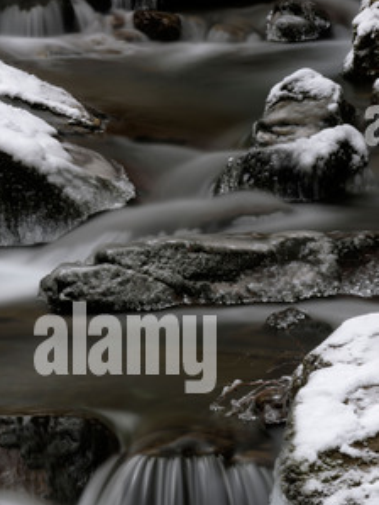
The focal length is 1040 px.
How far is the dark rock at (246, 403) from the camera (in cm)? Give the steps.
Opposite edges: (210, 405), (288, 404)
Actual size ≈ 37.6 cm
Size in pixels = √((288 - 210)² + (405 - 404)²) = 78 px
Distance = focal length × actual size / size in pixels = 1040 × 37.6 / 78 = 501.3 cm
